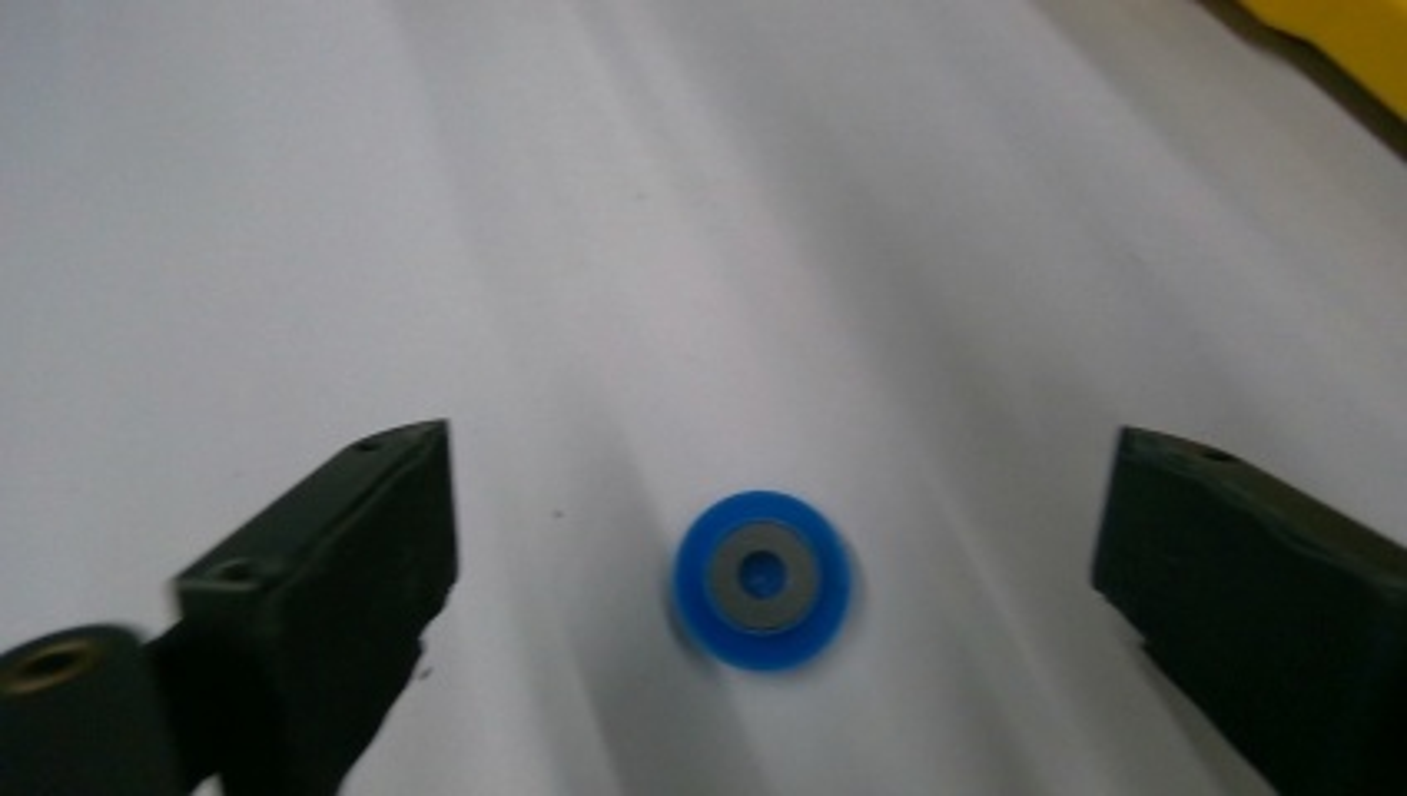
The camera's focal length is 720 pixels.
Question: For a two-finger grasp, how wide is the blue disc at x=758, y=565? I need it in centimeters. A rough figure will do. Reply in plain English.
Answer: Looks like 3 cm.

